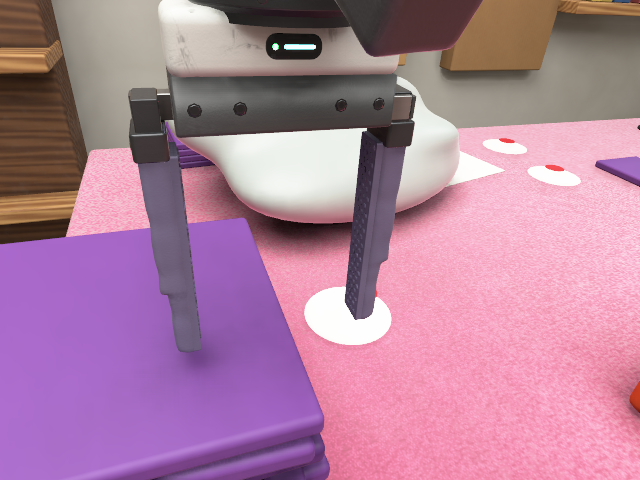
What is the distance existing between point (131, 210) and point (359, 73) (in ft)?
1.786

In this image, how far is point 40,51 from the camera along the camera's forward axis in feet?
3.296

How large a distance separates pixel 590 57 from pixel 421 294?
195.9 cm

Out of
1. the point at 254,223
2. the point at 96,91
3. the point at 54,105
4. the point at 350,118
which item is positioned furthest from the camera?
the point at 96,91

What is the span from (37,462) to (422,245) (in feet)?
1.589

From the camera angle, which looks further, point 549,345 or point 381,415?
point 549,345

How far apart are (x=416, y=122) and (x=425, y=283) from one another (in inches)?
9.46

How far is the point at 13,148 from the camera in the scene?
113.2 cm

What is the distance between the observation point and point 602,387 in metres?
0.395

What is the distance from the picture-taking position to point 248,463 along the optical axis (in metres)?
0.198

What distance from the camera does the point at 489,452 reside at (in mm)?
336

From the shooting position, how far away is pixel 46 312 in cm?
25.4

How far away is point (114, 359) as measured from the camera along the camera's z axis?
0.227m

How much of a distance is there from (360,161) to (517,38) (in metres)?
1.778

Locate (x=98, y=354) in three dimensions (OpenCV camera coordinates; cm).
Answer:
(-11.5, 5.9, 22.9)

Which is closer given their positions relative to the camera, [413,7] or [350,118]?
[413,7]

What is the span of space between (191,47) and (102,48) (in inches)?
56.56

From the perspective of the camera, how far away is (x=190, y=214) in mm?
624

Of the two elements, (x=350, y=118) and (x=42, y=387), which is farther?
(x=42, y=387)

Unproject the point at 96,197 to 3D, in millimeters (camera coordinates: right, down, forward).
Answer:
(-330, -63, 653)

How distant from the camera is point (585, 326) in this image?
46.4cm

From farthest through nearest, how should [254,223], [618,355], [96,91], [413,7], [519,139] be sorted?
[96,91], [519,139], [254,223], [618,355], [413,7]

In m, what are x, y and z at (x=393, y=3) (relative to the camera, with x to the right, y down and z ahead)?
(0.013, -0.042, 0.079)
